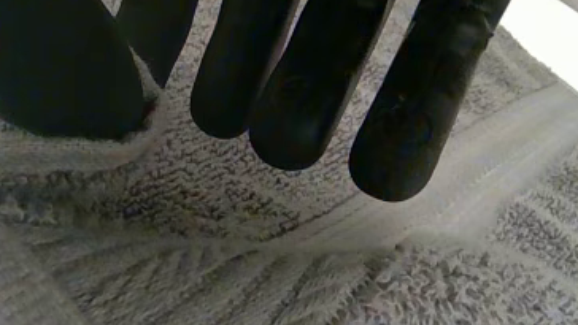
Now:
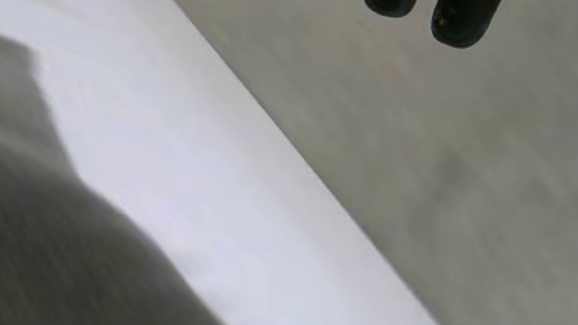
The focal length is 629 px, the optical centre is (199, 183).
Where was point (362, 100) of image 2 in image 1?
out of view
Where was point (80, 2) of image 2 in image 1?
out of view
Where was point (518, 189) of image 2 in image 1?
out of view
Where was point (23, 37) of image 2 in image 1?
out of view
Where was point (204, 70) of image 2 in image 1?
out of view
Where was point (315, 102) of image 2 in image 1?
out of view
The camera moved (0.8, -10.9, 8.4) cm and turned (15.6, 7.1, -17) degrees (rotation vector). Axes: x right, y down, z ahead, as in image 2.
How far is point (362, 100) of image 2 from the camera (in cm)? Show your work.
Match in image 1: out of view, so can't triangulate
Depth ≈ 66.7 cm
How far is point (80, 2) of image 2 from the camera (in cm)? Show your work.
Match in image 1: out of view, so can't triangulate
Depth ≈ 53.5 cm
